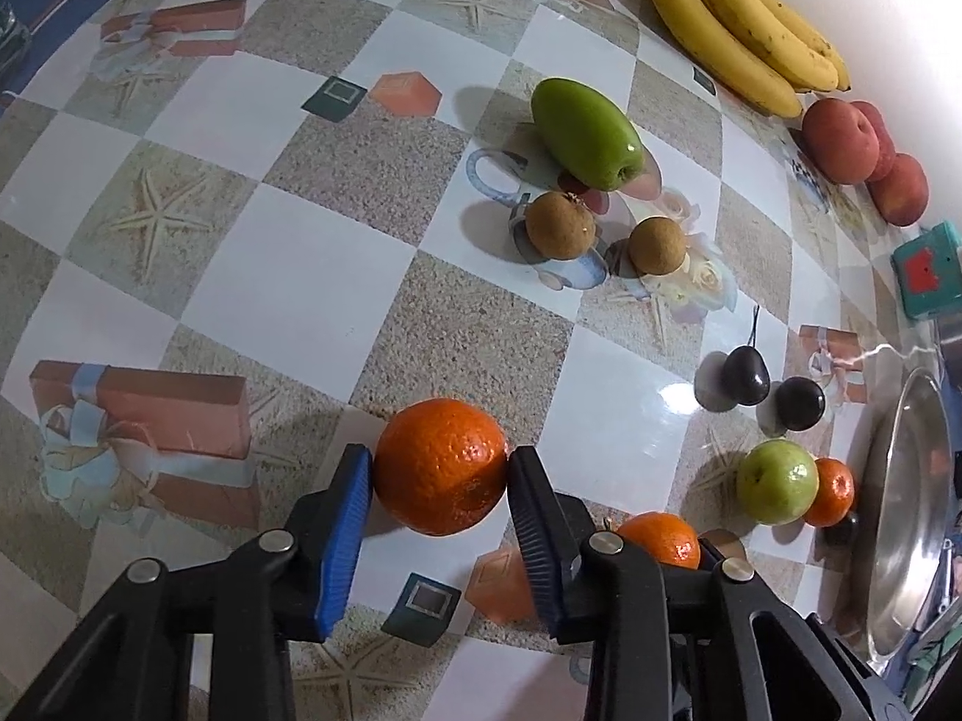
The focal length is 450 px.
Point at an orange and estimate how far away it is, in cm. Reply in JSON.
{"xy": [441, 455], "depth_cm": 11.2}
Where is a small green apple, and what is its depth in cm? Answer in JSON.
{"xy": [776, 475], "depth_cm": 14.0}
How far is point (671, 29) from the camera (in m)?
0.230
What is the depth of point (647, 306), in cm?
17.9
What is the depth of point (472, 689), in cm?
12.7
